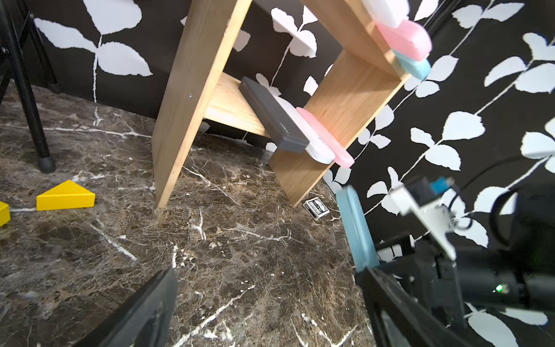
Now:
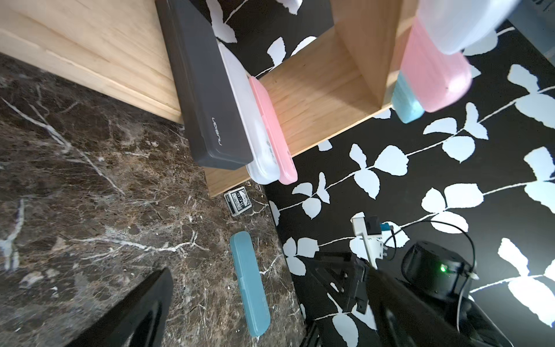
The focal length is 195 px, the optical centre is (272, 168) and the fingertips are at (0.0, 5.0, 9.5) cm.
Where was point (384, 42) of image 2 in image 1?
[368, 40]
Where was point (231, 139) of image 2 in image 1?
[293, 131]
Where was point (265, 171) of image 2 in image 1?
[321, 152]
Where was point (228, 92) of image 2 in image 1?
[284, 113]
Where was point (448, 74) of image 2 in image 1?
[407, 35]
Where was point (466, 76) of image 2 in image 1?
[420, 29]
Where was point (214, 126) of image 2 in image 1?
[282, 126]
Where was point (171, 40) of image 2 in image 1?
[250, 99]
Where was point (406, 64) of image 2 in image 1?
[391, 44]
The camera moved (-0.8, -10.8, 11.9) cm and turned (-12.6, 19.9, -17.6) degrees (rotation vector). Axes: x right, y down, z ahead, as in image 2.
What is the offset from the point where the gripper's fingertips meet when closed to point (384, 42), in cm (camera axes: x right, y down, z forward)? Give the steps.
Same point in image 1: (368, 40)
Lens distortion: small, but non-square pixels can throw off triangulation
Estimated depth: about 21.5 cm
Right of the camera: about 12.4 cm
Down from the camera: about -13.0 cm
Offset = (right, down, depth) - fingertips = (12.4, -13.0, 21.5) - (0.0, 5.0, 9.5) = (12.4, -18.0, 12.0) cm
Would the fingertips close on that exact spot? no
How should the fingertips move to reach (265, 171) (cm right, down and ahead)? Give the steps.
Same point in image 1: (321, 152)
Lens distortion: small
Corrected for the turn = (321, 152) rotated by (12.6, -19.9, 17.6) degrees = (263, 114)
Parallax in y = 114 - 171 = -57 px
Pixels from centre = 114 - 168 = -54 px
Depth = (focal length * move down - pixels from centre * move ahead) / parallax = (195 * (-10.8) - (-54) * 11.9) / (-57) = (-2106 - (-642.6)) / (-57) = -1463.4 / (-57) = 25.7 cm
Right of the camera = (x - centre x) * depth / focal length = (265 - 272) * 25.7 / 195 = -0.9 cm
Down from the camera = (y - centre y) * depth / focal length = (171 - 168) * 25.7 / 195 = 0.4 cm
Offset = (right, down, depth) - fingertips = (-0.9, 0.4, 25.7) - (0.0, 5.0, 9.5) = (-0.9, -4.6, 16.2) cm
Would the fingertips close on that exact spot? no
